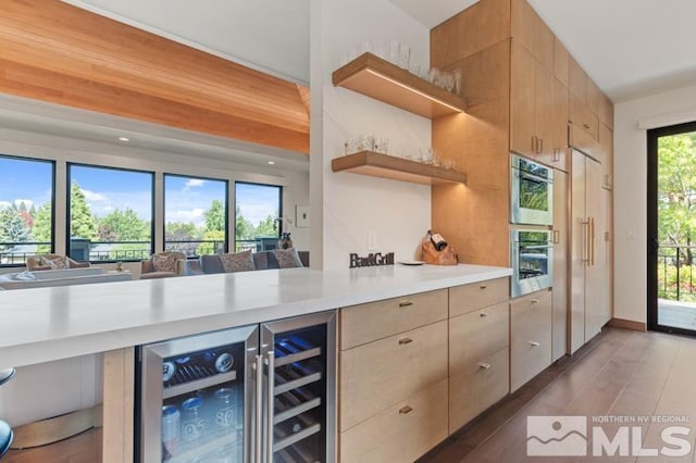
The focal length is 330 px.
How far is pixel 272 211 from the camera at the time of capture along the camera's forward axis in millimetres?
7742

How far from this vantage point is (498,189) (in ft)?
7.26

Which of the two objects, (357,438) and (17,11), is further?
(17,11)

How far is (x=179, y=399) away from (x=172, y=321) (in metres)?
0.32

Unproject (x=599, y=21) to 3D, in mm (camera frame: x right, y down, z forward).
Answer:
(1930, -1614, 2520)

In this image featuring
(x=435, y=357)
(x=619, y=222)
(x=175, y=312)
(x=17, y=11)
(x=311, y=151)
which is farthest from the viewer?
(x=619, y=222)

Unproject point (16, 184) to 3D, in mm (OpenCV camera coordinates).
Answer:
(-4917, -702, 4879)

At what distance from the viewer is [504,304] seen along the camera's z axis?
2.09m

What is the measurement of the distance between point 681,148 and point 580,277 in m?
2.10

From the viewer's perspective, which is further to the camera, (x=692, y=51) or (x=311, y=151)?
(x=692, y=51)

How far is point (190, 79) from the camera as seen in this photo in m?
4.48

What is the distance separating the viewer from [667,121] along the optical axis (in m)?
3.59

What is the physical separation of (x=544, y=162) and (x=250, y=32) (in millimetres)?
2522

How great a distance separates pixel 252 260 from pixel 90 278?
2598 millimetres

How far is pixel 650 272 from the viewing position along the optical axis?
3.82 m

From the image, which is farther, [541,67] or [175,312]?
[541,67]

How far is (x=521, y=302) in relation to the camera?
225 cm

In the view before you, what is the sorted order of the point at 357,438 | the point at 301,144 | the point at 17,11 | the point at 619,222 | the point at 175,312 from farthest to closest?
the point at 301,144 → the point at 619,222 → the point at 17,11 → the point at 357,438 → the point at 175,312

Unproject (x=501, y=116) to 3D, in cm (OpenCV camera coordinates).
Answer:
(103, -77, 221)

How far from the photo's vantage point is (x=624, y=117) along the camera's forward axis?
3.98 meters

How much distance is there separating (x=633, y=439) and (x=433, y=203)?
5.99 ft

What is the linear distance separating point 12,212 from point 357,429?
20.4 ft

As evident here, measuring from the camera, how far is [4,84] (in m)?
3.87
